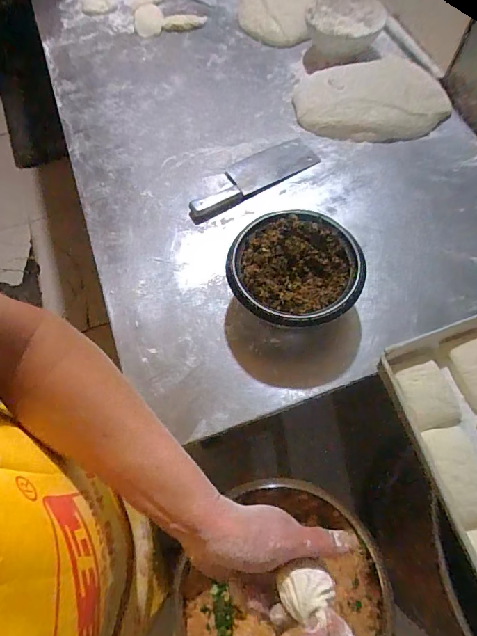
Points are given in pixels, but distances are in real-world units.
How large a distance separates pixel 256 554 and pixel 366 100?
766 mm

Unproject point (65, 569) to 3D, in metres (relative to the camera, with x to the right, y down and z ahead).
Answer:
(-0.125, 0.181, 0.282)

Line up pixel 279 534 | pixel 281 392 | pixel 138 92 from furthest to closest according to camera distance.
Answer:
pixel 138 92
pixel 281 392
pixel 279 534

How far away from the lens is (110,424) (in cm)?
32.3

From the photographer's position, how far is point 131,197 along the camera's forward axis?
729 mm

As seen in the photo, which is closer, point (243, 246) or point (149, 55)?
point (243, 246)

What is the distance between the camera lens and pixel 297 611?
296 mm

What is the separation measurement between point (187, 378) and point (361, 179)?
483mm

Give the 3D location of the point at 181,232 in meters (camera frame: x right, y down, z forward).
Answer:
(-0.102, -0.153, 0.704)

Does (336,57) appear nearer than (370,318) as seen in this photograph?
No

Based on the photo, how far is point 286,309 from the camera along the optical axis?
1.787 ft

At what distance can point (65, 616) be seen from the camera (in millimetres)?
272

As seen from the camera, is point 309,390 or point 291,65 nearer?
point 309,390

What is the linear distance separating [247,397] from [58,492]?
11.66 inches

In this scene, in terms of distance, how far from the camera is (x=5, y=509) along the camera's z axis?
239 millimetres

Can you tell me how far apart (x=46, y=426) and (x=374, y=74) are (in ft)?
2.636

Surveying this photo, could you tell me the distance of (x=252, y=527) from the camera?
12.14 inches

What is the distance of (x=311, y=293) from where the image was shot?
57.0cm

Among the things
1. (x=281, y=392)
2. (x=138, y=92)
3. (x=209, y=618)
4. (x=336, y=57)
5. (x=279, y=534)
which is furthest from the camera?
(x=138, y=92)

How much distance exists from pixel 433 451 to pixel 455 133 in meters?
0.615

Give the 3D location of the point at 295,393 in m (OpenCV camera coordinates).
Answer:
(0.082, 0.109, 0.567)

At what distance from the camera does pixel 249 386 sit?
22.54 inches

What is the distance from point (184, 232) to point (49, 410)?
1.459 ft
